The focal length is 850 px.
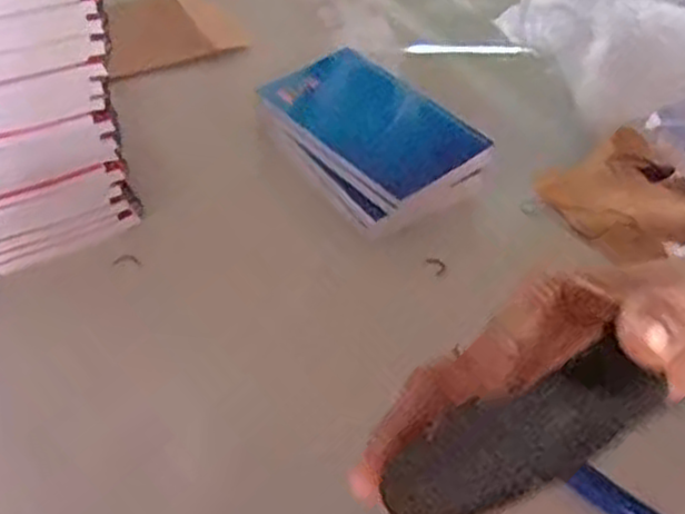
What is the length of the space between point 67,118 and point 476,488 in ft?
0.908

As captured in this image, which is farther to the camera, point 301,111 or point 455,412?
point 301,111

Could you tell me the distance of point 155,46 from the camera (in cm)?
58.5

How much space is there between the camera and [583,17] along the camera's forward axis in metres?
0.458

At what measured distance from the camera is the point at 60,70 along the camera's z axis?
1.324 ft

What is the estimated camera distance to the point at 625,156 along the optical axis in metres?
0.479

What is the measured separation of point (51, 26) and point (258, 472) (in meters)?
0.242

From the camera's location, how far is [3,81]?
39.2 centimetres

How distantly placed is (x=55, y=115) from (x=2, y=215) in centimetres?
6.2

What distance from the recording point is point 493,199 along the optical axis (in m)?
0.503

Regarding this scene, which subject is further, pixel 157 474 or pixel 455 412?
pixel 157 474

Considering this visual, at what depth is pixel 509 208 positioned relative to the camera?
502 millimetres

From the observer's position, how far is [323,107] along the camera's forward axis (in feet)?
1.729

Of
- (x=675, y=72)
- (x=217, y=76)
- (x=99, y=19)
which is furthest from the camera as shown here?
(x=217, y=76)

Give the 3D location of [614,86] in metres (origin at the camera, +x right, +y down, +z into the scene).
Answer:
(0.144, -0.090, 0.453)

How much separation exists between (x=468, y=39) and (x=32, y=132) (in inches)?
12.68

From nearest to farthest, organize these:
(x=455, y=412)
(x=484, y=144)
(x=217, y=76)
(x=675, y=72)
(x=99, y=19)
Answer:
(x=455, y=412)
(x=99, y=19)
(x=675, y=72)
(x=484, y=144)
(x=217, y=76)

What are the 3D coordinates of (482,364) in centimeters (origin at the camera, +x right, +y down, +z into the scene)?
(4.6, 3.6, 28.4)

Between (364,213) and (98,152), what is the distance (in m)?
0.147

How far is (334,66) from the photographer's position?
0.537m

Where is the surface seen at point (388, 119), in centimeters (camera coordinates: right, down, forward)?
(2.8, -8.4, 52.4)

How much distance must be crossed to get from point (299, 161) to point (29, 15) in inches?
7.30

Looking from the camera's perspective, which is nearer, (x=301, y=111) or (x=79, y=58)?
(x=79, y=58)
